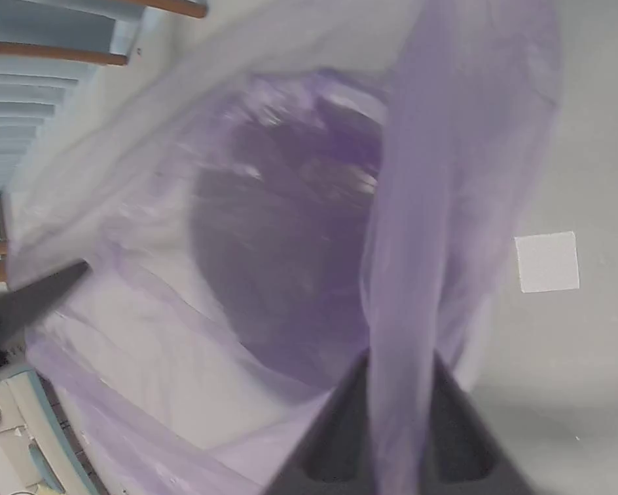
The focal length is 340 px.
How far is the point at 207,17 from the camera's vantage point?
553 mm

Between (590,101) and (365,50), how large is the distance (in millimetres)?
279

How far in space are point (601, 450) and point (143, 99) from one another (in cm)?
104.9

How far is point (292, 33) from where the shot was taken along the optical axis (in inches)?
17.43

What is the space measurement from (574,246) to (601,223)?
39 mm

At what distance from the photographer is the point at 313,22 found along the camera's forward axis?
41.8 centimetres

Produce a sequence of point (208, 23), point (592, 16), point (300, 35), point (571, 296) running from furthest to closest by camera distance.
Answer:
point (208, 23) > point (300, 35) > point (571, 296) > point (592, 16)

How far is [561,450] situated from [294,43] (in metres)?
0.690

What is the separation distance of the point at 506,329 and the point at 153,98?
0.788 m

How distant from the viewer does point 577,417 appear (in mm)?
330

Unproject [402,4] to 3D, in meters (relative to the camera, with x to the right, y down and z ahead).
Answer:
(0.101, -0.295, 0.337)

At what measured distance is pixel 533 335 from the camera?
1.122ft

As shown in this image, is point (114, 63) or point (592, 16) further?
point (114, 63)

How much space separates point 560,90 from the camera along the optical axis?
25.6cm

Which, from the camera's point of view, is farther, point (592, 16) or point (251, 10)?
point (251, 10)

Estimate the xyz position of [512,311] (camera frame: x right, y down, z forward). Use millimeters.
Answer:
(231, 84, 351)

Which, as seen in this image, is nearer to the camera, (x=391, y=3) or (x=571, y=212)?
(x=571, y=212)

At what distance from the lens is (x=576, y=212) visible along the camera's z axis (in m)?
0.279

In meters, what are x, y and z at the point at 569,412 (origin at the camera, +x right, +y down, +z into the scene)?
(0.309, 0.228, 0.335)

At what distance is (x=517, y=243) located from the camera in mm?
328

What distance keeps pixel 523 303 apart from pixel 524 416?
6.64 inches

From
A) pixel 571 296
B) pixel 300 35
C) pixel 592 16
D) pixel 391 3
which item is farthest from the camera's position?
pixel 300 35

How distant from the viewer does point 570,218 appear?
0.934ft
